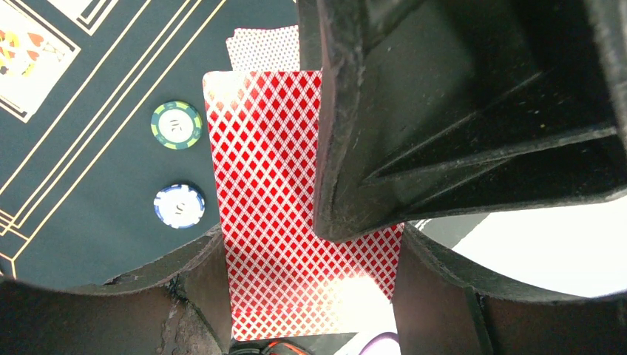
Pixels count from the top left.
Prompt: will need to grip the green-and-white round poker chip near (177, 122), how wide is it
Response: Just about 4.0 cm.

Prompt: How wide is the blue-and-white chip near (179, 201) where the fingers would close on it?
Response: Just about 4.4 cm.

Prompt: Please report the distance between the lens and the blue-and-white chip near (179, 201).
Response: Maybe 28.3 cm.

